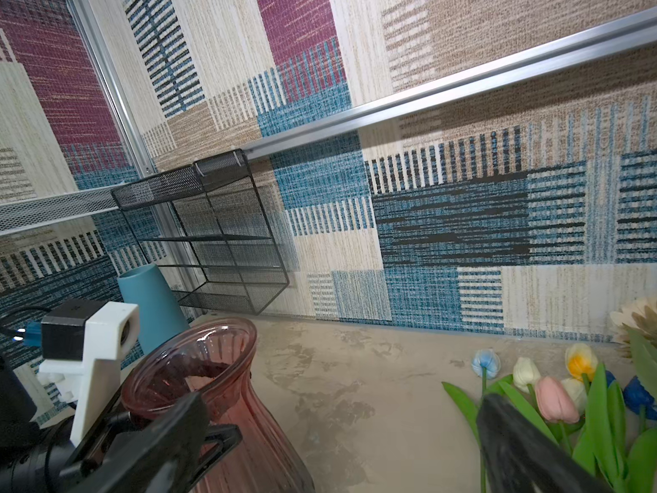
[request] What's the range from the camera to the pink tulip @ (556, 405)? Use centimetres. Just the number.
[reply] 30.8
[request] Estimate the left/right move needed to align the gripper with the vase @ (204, 360). Use centimetres.
[reply] left by 12.4
[request] how much to nudge the hand left or right for the pink tulip @ (556, 405)
Use centimetres.
[reply] right by 23.4
[request] How far away along the pointing direction is the vase @ (204, 360) from the gripper fingertips? Use centimetres. Just the number.
[reply] 13.1
